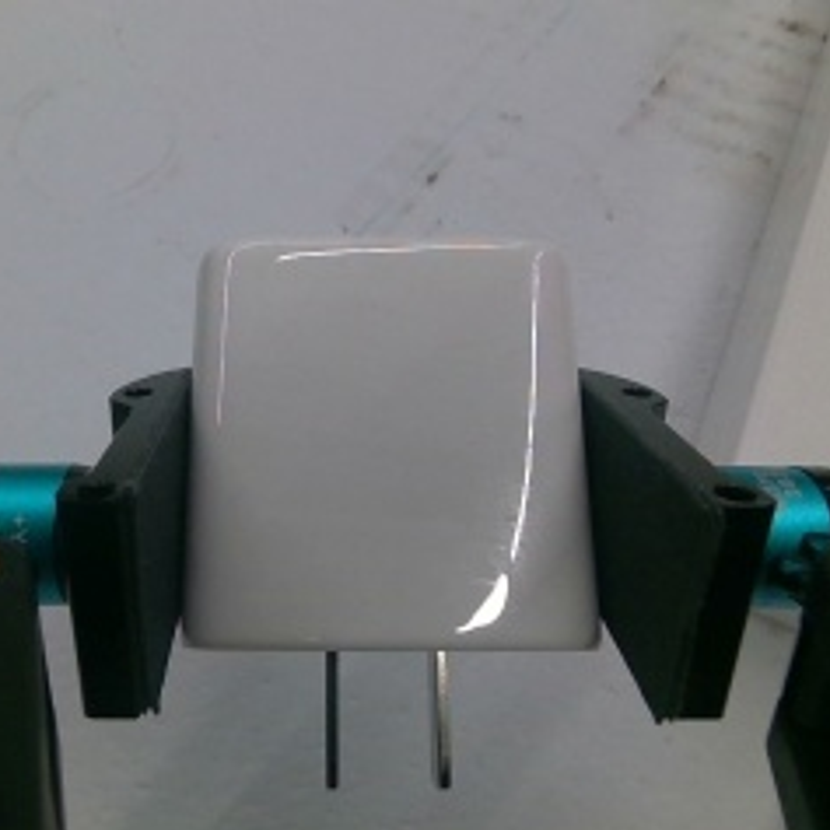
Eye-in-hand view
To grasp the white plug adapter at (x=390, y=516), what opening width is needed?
It's about 40 mm across.
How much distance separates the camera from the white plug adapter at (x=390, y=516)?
That's 76 mm.
